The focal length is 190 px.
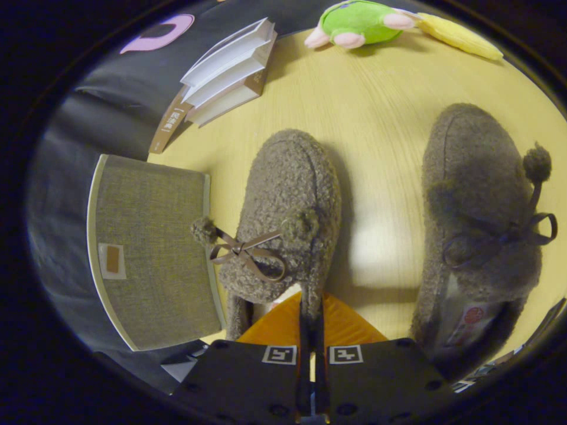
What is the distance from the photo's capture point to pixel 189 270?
9.07 inches

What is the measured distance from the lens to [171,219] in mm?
224

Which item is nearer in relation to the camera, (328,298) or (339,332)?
(339,332)

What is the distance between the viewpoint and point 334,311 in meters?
0.10

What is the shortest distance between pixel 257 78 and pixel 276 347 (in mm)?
373

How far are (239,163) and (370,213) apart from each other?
18.5 centimetres

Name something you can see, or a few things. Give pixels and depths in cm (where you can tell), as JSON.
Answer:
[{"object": "grey fabric storage box", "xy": [154, 254], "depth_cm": 19.1}, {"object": "green plush toy", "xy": [361, 23]}, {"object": "pale wooden table", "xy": [372, 118], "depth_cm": 15.7}]

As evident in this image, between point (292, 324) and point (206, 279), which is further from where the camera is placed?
point (206, 279)

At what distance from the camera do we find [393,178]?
5.64 inches

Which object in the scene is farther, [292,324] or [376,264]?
[376,264]

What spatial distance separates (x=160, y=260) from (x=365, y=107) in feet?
1.00

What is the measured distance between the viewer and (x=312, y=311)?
3.96 inches

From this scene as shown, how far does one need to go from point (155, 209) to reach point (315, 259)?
208 mm

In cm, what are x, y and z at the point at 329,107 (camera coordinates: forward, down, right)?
(18.6, -13.9, 4.7)

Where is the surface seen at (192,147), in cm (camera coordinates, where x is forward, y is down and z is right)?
(35.0, -15.2, -19.4)

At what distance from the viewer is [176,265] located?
0.21 meters

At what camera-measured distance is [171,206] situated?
22.7 cm

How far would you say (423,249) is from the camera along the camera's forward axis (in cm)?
12.3
